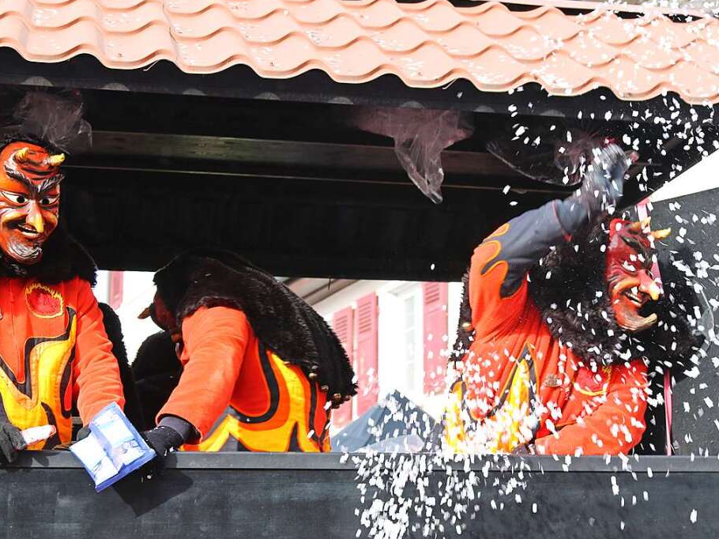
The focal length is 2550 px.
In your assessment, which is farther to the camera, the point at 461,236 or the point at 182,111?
the point at 461,236

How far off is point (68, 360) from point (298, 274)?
334 centimetres

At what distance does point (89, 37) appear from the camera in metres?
6.98

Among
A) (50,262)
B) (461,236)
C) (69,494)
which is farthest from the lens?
(461,236)

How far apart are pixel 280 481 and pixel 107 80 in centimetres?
119

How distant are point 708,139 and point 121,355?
2017 mm

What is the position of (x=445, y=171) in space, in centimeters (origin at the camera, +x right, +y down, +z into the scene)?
(33, -37, 970)

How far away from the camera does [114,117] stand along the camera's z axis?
867 cm

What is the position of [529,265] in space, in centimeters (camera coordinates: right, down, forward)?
(53, -1, 802)

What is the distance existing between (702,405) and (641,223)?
2.36 ft

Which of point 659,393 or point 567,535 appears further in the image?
point 659,393

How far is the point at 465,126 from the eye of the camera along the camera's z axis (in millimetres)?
8183

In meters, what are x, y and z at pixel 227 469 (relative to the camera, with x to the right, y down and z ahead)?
(-0.35, 0.53, 6.73)

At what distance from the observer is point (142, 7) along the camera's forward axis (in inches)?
299

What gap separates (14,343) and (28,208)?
40cm

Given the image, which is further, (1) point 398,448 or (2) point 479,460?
(1) point 398,448

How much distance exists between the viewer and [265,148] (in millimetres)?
9188

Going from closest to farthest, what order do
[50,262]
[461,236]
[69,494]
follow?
[69,494] < [50,262] < [461,236]

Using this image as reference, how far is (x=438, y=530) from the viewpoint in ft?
23.0

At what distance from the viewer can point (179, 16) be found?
760 centimetres

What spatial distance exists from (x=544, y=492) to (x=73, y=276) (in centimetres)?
164

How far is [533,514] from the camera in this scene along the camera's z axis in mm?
7164

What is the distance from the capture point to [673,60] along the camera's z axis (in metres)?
7.75
